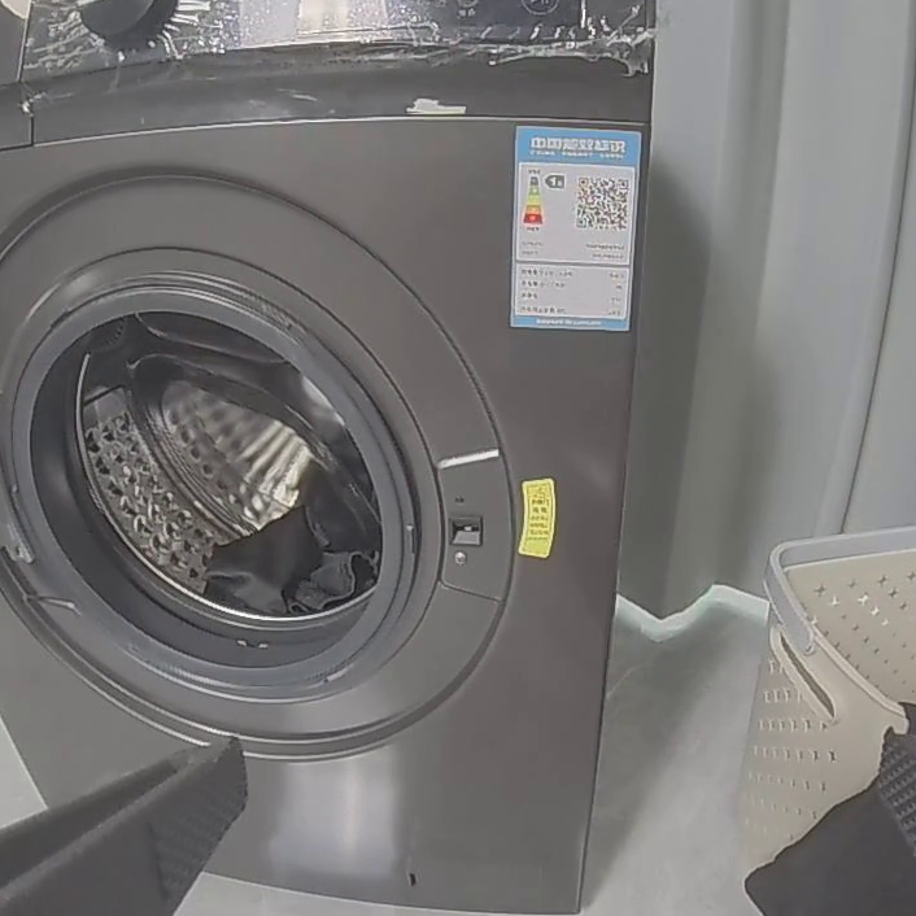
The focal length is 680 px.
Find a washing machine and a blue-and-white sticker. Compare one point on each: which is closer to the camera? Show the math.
Washing machine: pixel (225, 413), depth ≈ 73.3 cm
Blue-and-white sticker: pixel (579, 178), depth ≈ 35.4 cm
Comparison: 35.4 < 73.3
Closer: blue-and-white sticker
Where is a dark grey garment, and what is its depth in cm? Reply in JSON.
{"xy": [847, 898], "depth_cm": 43.6}
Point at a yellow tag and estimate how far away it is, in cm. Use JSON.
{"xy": [536, 489], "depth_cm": 41.7}
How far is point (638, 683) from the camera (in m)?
0.94
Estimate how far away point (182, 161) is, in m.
0.35
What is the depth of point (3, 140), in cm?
34.7
